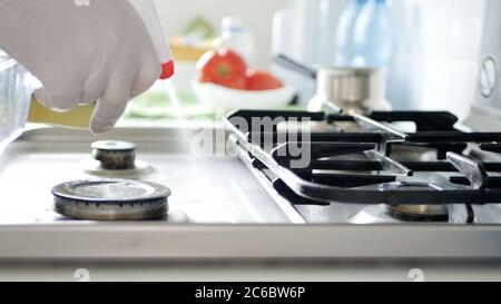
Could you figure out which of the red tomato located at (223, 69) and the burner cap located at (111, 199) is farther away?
The red tomato
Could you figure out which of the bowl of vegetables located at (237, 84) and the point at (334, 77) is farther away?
The bowl of vegetables located at (237, 84)
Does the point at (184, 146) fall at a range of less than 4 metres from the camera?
Yes
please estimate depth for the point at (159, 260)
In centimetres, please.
Approximately 119.9 centimetres
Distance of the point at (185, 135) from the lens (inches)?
Approximately 67.0 inches
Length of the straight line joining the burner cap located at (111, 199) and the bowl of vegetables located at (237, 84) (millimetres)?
Approximately 1038 millimetres
